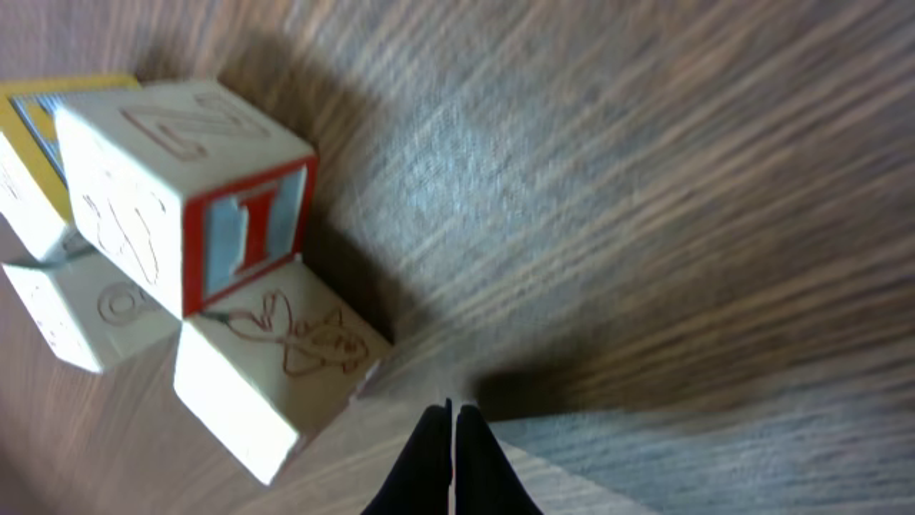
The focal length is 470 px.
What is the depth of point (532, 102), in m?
0.066
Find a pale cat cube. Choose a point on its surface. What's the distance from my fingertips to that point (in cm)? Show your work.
Where the fingertips would meet: pixel (452, 426), depth ≈ 9.5 cm
Pale cat cube: pixel (192, 172), depth ≈ 7.2 cm
Forward = object depth - fingertip depth = 7.2 - 9.5 = -2.3 cm
Right of the fingertips ≈ -4.1 cm
Down from the fingertips ≈ -4.8 cm
Total distance = √(forward² + right² + down²) = √((-2.3)² + (-4.1)² + (-4.8)²) = 6.7 cm
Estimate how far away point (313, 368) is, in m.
0.091
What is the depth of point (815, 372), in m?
0.063
